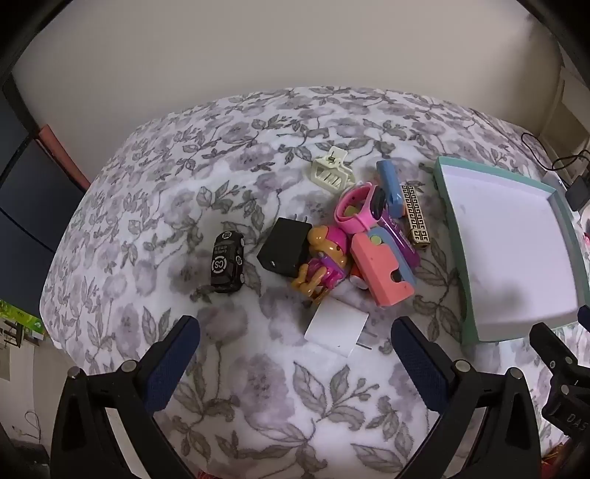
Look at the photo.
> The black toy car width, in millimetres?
33 millimetres
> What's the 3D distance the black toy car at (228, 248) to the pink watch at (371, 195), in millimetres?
149 millimetres
